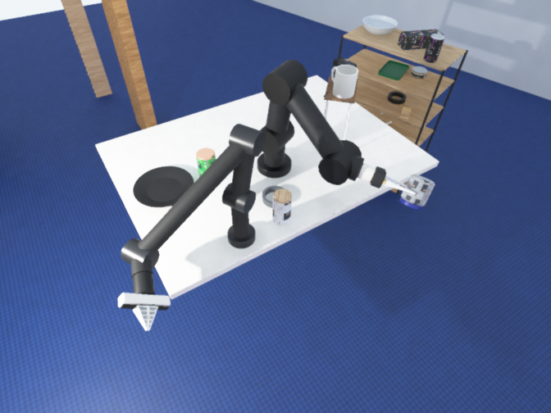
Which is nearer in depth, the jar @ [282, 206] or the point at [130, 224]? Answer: the jar @ [282, 206]
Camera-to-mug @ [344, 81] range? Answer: about 1.35m
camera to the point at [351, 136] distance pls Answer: about 1.69m
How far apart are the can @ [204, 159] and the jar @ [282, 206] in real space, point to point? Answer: about 0.37m
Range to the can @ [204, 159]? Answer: about 1.39m
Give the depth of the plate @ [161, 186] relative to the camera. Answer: about 1.44m
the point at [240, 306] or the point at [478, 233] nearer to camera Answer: the point at [240, 306]
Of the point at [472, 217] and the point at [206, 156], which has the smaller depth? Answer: the point at [206, 156]
